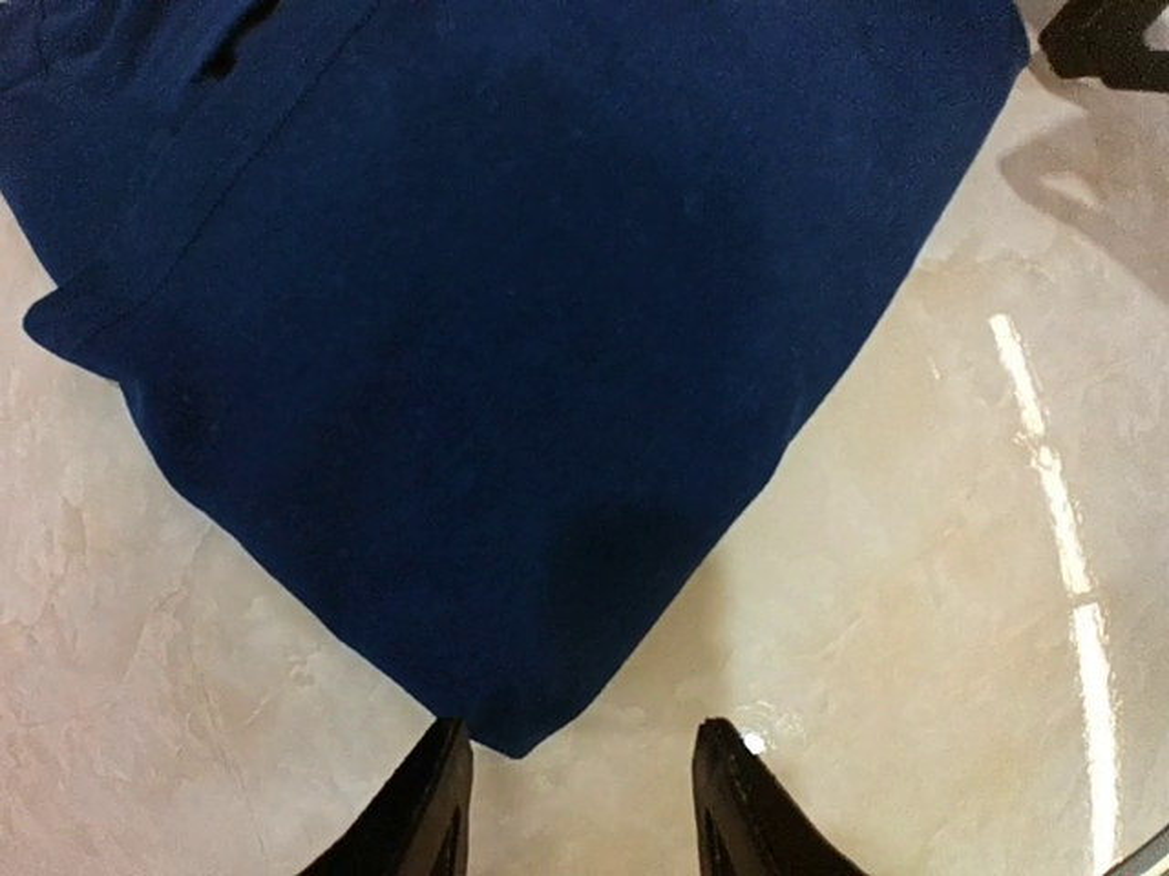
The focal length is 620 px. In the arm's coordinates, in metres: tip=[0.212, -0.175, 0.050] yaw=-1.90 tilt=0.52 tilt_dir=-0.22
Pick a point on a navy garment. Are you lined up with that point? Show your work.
Navy garment: pixel (514, 311)
Going straight down, the gripper lands at: (594, 673)
Offset right in the picture: about -0.018 m
Offset up in the picture: about 0.083 m
Picture right, in the arm's axes = (cos(yaw), sin(yaw)) = (cos(-1.90), sin(-1.90)) = (-0.323, -0.946)
Picture up, in the arm's axes = (-sin(yaw), cos(yaw)) = (0.946, -0.323)
Move = offset right * picture right + offset up * picture up = -0.018 * (-0.323, -0.946) + 0.083 * (0.946, -0.323) = (0.084, -0.010) m
Target = tip + move = (0.212, -0.175) + (0.084, -0.010) = (0.296, -0.185) m
Length of the move = sqrt(0.084^2 + (-0.010)^2) = 0.085 m
Lined up (within 0.02 m)? 0.085 >= 0.02, so no
